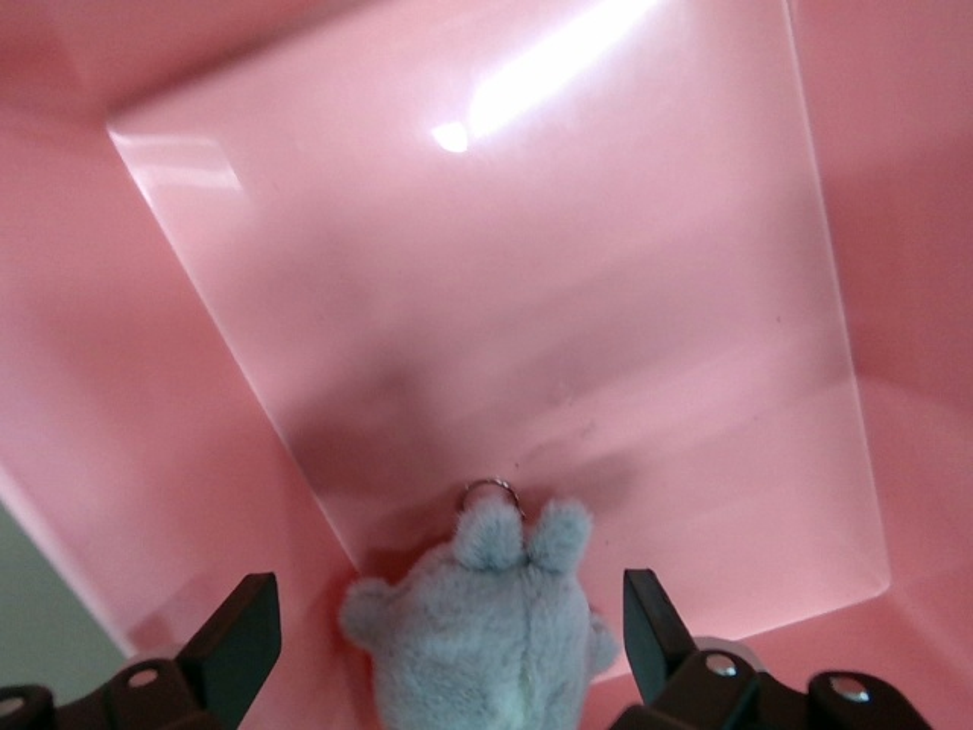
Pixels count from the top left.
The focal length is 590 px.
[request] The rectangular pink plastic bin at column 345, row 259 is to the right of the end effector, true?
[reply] Nope.
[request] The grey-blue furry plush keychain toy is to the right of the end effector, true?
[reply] Yep.
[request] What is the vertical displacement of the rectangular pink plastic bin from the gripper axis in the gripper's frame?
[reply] 92 millimetres up.
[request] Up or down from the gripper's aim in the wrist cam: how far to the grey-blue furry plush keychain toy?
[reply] 37 millimetres down.
